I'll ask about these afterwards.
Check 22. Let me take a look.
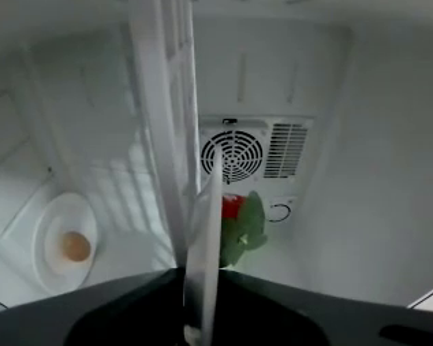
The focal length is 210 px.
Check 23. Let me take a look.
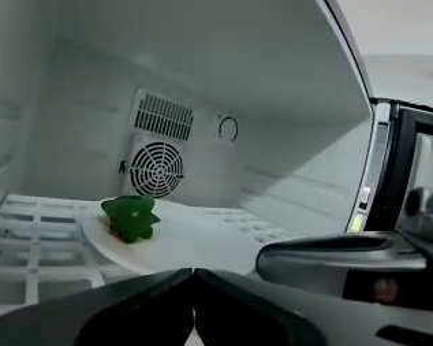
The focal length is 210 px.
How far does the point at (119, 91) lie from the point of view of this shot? 22.3 cm
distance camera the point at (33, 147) 17.1 cm
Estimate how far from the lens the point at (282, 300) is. 7.0 cm
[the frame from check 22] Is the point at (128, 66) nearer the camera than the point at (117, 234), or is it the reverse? the point at (128, 66)
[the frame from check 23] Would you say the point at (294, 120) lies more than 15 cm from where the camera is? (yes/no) yes
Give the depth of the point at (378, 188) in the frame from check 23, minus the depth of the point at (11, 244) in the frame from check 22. 7.7 cm
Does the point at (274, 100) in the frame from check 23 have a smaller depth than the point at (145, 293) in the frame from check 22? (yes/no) no
